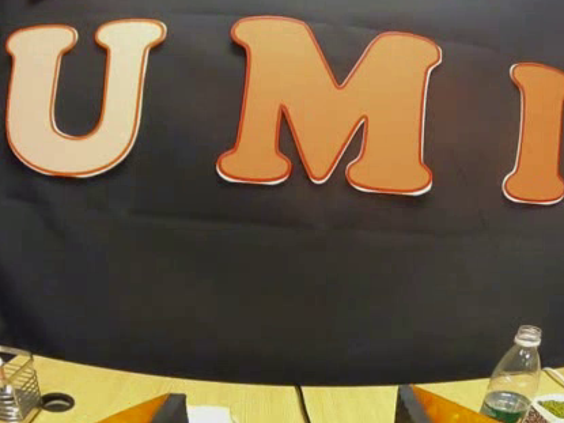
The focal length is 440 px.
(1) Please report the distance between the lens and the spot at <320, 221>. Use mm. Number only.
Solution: 669
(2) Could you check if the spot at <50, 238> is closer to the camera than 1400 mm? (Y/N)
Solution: Y.
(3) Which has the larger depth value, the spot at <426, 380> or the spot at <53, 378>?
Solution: spot at <426, 380>
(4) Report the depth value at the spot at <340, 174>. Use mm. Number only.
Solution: 657
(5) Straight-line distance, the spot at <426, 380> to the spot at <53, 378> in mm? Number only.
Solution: 657
